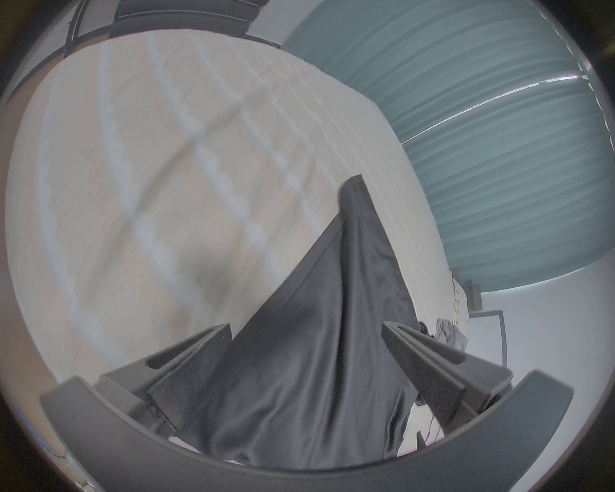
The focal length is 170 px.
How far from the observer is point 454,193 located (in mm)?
1036

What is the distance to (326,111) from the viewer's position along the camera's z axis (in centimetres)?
30.1

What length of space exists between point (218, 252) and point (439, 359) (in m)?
0.15

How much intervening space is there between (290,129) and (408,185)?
613mm

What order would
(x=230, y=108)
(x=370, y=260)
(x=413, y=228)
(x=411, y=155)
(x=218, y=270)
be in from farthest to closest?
(x=411, y=155), (x=413, y=228), (x=370, y=260), (x=230, y=108), (x=218, y=270)

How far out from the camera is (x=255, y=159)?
0.16 m

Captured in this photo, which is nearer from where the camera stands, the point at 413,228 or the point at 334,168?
the point at 334,168

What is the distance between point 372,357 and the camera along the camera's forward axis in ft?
0.69

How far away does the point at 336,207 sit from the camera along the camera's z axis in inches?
9.07

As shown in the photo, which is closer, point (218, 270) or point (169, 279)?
point (169, 279)

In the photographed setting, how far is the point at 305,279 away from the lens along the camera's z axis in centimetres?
16.4

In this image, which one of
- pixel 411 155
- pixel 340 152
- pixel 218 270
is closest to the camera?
pixel 218 270

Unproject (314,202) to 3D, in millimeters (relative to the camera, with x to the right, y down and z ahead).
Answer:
(10, -55, 204)

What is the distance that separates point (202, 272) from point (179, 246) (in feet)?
0.09

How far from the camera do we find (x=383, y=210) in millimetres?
344

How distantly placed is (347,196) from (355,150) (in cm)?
17.7

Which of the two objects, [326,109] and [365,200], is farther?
[326,109]

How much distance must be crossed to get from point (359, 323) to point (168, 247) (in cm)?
22.7

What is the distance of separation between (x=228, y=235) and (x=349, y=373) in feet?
0.70

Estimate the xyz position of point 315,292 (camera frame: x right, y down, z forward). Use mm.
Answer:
(9, 48, 169)

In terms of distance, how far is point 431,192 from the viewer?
115.0cm

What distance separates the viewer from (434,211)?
120.6 cm

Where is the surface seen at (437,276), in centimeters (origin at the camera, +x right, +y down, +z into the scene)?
(60.8, 14.3, 64.3)
